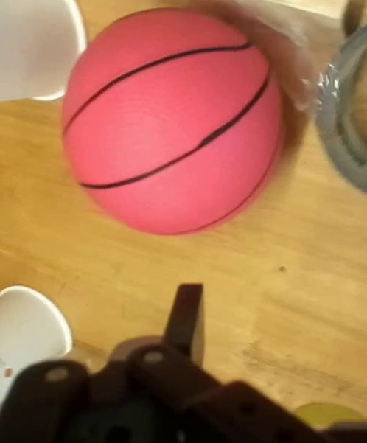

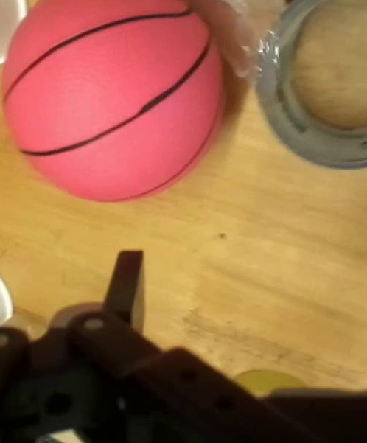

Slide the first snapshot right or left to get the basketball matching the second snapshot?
left

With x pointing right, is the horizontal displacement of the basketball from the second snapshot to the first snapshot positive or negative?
positive

